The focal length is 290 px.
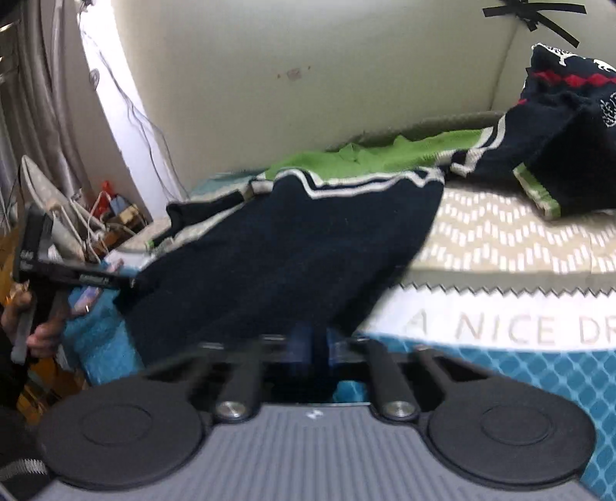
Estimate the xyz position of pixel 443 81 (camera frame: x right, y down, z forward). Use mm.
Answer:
(232, -322, 412)

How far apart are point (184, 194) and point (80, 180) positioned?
57.5 centimetres

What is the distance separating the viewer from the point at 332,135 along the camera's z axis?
577 millimetres

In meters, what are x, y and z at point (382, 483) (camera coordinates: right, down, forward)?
(0.011, 0.039, 0.037)

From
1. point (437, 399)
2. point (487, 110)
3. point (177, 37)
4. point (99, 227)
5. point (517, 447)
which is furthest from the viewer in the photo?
point (99, 227)

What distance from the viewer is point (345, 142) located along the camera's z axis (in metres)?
0.572

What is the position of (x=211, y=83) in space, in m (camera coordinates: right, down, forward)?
(-0.272, -0.450, 0.606)

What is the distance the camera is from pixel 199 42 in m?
0.539

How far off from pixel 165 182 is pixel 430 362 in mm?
980

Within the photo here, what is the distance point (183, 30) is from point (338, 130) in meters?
0.532

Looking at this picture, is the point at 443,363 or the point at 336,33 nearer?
the point at 443,363

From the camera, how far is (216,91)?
615 millimetres

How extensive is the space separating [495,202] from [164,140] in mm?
941

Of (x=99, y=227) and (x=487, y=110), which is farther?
(x=99, y=227)

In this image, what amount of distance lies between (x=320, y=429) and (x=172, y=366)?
48mm

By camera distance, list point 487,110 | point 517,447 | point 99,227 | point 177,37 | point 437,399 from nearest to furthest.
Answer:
point 517,447, point 437,399, point 487,110, point 177,37, point 99,227

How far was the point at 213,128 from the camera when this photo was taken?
0.688 m

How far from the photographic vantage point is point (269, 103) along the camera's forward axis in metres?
0.583

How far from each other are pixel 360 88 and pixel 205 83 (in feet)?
1.375

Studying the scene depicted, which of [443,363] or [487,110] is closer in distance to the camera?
[443,363]

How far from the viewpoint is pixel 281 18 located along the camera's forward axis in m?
0.441

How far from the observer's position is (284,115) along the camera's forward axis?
1.938 feet

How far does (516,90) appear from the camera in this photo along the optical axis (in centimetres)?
36.0
